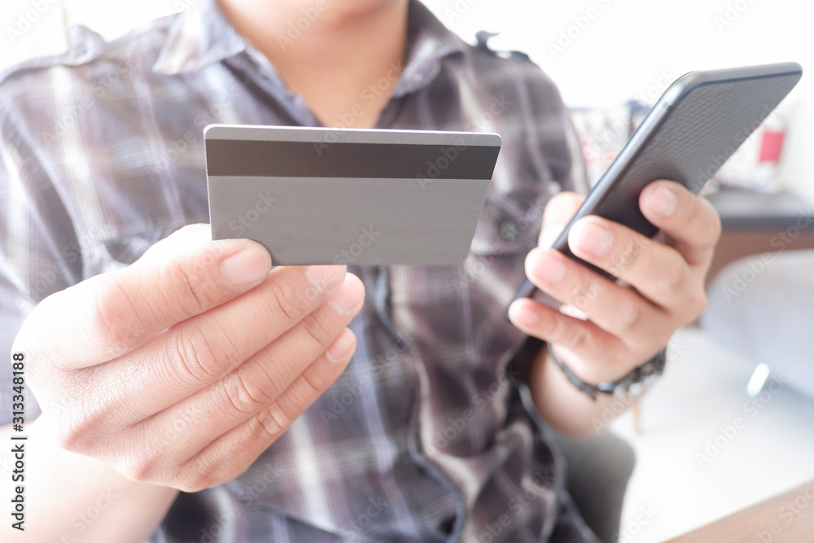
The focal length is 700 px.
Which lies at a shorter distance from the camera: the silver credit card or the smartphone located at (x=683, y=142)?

The silver credit card.

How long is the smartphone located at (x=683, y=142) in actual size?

About 0.133 metres.

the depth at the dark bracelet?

About 0.343 metres.

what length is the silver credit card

About 0.087 metres.

